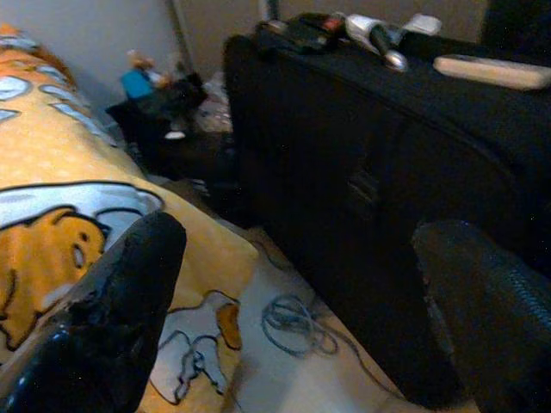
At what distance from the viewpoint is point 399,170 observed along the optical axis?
43.6cm

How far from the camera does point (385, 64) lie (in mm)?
502

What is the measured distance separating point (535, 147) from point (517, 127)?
2.7cm

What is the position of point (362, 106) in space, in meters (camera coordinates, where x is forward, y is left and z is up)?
(0.456, -0.116, 0.128)

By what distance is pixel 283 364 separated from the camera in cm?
79.9

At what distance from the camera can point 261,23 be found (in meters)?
0.755

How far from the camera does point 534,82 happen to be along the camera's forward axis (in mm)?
394

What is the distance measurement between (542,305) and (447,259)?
24mm

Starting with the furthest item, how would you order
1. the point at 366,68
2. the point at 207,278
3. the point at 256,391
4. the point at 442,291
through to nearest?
1. the point at 256,391
2. the point at 207,278
3. the point at 366,68
4. the point at 442,291

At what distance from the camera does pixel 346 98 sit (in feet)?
1.568

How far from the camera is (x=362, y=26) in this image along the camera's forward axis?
52.4 cm

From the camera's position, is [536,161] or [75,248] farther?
[75,248]

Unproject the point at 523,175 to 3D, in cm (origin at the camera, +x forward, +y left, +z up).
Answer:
(33.1, -23.8, 2.8)

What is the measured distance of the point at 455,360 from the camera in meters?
0.082

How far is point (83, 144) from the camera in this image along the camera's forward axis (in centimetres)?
48.8

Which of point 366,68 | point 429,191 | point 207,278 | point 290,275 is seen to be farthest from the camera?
point 290,275

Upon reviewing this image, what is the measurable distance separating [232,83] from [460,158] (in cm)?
58.7

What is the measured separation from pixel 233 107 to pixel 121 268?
84.0cm

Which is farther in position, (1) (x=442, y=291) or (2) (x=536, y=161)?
(2) (x=536, y=161)

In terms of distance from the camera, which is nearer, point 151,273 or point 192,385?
point 151,273

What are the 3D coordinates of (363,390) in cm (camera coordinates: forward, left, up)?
(73.4, -18.9, -39.4)

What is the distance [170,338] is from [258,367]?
1.182ft

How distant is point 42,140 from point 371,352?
2.337ft
